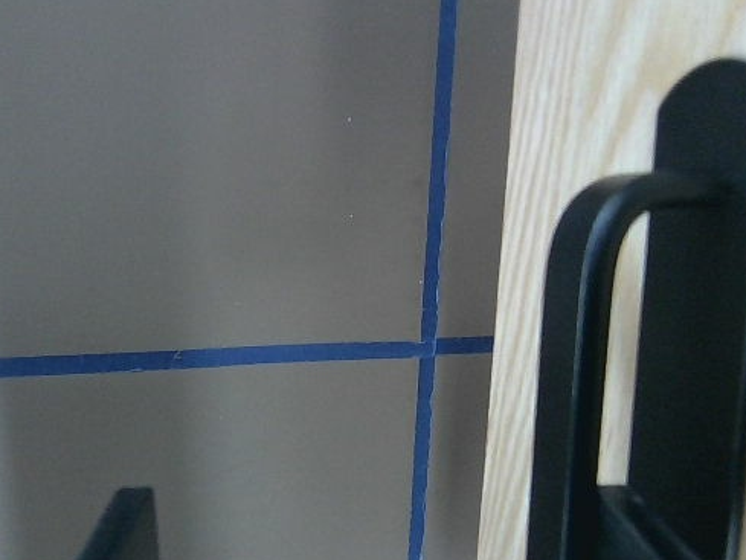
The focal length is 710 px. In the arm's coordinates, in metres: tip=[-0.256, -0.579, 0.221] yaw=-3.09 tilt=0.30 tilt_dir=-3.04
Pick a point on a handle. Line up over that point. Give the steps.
Handle: at (582, 428)
Where the gripper would land: (223, 331)
Error right in the image ≈ 0.029 m
Error up in the image ≈ 0.025 m (as if seen from straight overhead; perspective puts the point's pixel below the landing spot)
Image right, in the arm's axes = (cos(yaw), sin(yaw)) = (cos(-3.09), sin(-3.09)) = (-0.999, -0.052)
Image up, in the arm's axes = (-sin(yaw), cos(yaw)) = (0.052, -0.999)
Move = error right × image right + error up × image up = 0.029 × (-0.999, -0.052) + 0.025 × (0.052, -0.999) = (-0.028, -0.026) m
New position = tip + move = (-0.256, -0.579) + (-0.028, -0.026) = (-0.284, -0.605) m
Length of the move = √((-0.028)² + (-0.026)²) = 0.038 m
Lined up before moving (within 0.02 m)? 0.038 ≥ 0.02, so no
